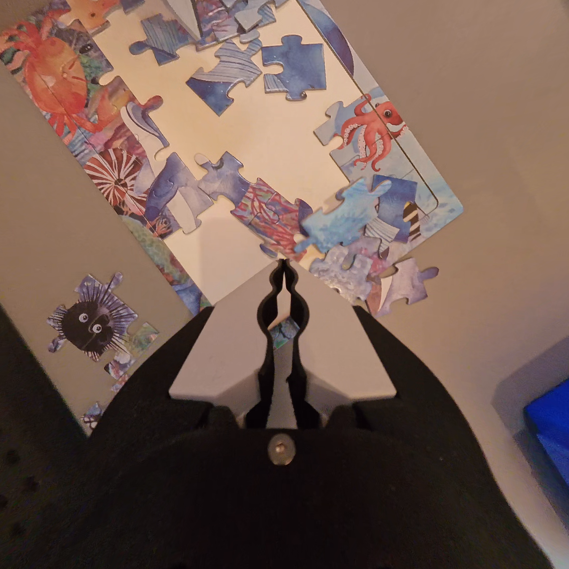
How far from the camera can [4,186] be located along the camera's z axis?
175mm

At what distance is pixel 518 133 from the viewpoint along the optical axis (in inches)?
7.32

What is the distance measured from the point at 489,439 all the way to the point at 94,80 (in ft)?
1.337

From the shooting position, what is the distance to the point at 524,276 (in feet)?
0.616

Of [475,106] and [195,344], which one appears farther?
[475,106]

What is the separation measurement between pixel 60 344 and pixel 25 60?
0.684ft

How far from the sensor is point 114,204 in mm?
177

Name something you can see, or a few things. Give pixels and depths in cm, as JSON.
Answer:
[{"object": "tray", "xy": [443, 212], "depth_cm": 18.5}]

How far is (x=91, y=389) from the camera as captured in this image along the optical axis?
178 millimetres

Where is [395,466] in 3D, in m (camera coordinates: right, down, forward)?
(0.022, 0.036, 0.047)

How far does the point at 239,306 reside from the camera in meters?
0.095

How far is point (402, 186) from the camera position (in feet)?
0.602

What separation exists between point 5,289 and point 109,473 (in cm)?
21.4

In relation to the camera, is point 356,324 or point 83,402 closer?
point 356,324

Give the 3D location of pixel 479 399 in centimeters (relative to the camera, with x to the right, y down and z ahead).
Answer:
(15.4, 9.0, 18.8)

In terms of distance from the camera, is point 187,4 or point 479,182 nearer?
point 187,4

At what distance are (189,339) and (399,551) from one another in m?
0.069

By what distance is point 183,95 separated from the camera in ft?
0.586
